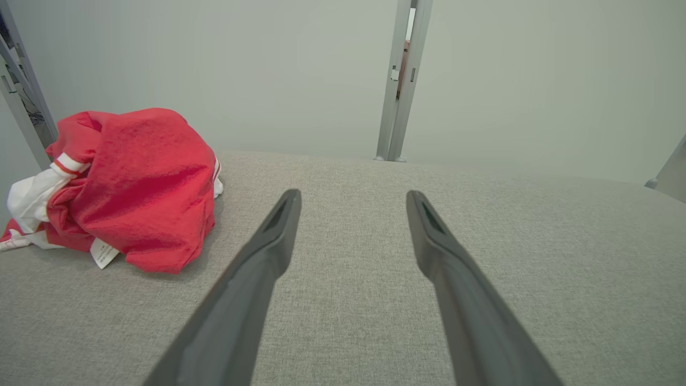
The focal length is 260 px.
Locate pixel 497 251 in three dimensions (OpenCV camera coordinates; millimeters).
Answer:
(169, 73, 283)

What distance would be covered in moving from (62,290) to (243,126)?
0.609m

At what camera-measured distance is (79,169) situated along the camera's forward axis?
21.3cm

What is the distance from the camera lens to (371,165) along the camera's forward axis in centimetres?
45.6

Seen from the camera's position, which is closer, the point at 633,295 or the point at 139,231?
the point at 139,231

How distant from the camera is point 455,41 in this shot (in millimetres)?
653

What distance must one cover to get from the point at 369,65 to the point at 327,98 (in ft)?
0.459

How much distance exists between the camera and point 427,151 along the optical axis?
2.641ft

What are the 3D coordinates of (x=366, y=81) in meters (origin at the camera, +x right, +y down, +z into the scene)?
(0.065, -0.279, 0.700)

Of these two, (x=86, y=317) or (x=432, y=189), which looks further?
(x=432, y=189)

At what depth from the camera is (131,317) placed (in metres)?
0.199

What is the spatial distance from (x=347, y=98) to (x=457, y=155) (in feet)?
1.256

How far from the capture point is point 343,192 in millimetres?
364

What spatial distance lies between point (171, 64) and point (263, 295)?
816mm

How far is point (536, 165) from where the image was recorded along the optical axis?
0.827 m

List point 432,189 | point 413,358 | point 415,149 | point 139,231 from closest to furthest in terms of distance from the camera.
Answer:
point 413,358 → point 139,231 → point 432,189 → point 415,149

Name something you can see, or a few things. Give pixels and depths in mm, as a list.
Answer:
- garment (134, 182): 226 mm

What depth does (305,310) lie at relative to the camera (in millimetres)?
215
